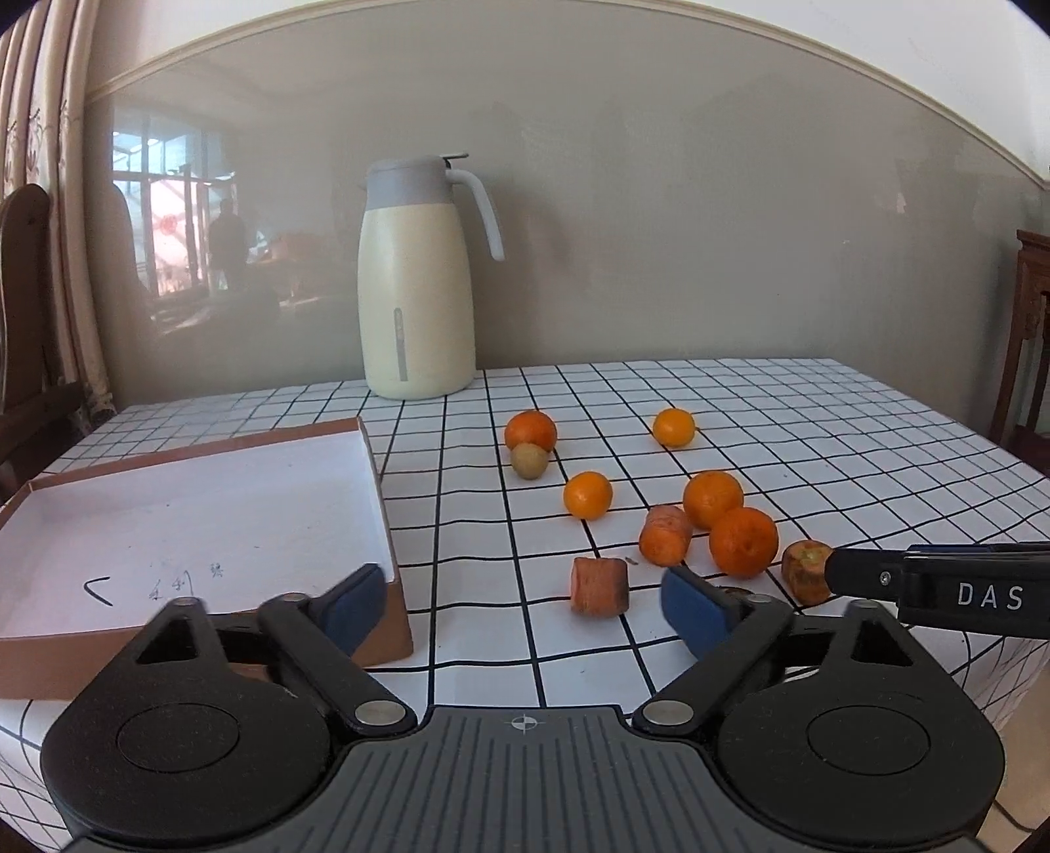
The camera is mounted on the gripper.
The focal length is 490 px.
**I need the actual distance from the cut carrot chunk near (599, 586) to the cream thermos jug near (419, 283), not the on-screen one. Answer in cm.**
38.5

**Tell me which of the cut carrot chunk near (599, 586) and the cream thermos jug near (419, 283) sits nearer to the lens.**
cut carrot chunk

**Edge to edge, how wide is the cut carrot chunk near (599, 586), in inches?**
1.1

